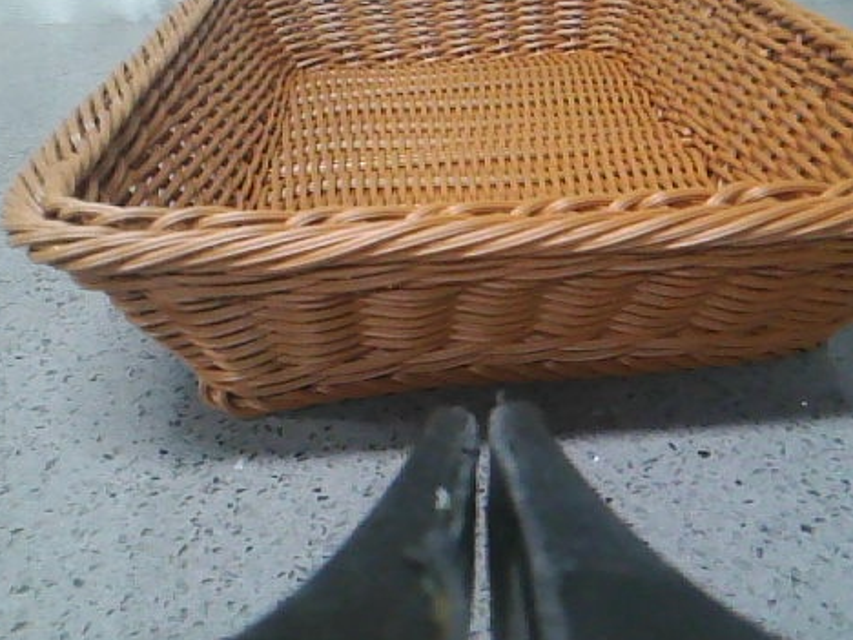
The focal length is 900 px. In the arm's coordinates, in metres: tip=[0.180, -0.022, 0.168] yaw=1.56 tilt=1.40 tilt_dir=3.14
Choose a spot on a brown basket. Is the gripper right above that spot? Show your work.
Brown basket: pixel (392, 166)
Where the gripper would land: below the image
Error right in the image ≈ -0.031 m
Error up in the image ≈ 0.239 m
Image right, in the arm's axes = (cos(yaw), sin(yaw)) = (cos(1.56), sin(1.56)) = (0.011, 1.000)
Image up, in the arm's axes = (-sin(yaw), cos(yaw)) = (-1.000, 0.011)
Move = error right · image right + error up · image up = -0.031 · (0.011, 1.000) + 0.239 · (-1.000, 0.011) = (-0.239, -0.028) m
New position = tip + move = (0.180, -0.022) + (-0.239, -0.028) = (-0.059, -0.050) m
Length of the move = √((-0.239)² + (-0.028)²) = 0.241 m
Lined up (within 0.02 m)? 0.241 ≥ 0.02, so no
